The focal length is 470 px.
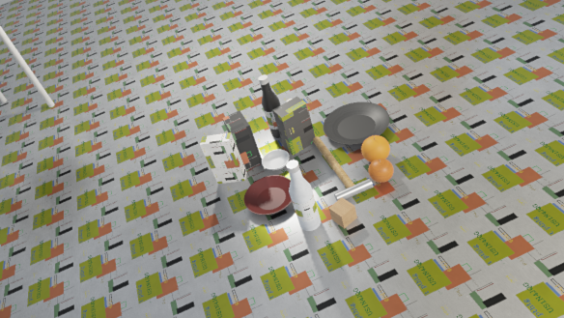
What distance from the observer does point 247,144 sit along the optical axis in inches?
58.68

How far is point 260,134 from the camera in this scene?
1.678 meters

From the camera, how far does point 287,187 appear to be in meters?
1.435

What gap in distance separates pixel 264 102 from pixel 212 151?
24.9cm

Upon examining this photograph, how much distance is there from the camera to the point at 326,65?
6.253ft

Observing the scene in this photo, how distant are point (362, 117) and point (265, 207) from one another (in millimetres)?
475

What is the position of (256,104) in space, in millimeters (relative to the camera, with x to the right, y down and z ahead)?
(-100, -210, 1822)

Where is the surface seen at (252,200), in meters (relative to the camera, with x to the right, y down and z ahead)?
(-0.090, 0.127, 1.432)

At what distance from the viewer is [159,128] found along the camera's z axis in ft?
6.127

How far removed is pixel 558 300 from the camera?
1015 mm

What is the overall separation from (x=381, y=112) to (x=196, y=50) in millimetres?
1094

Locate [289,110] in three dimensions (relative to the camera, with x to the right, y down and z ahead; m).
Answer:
(0.022, -0.150, 1.468)

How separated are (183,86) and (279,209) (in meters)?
0.941

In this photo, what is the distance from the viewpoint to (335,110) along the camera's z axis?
1.639m

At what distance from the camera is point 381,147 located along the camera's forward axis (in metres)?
1.388

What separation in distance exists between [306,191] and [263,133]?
51.2cm

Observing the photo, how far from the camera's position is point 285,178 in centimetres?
145.2
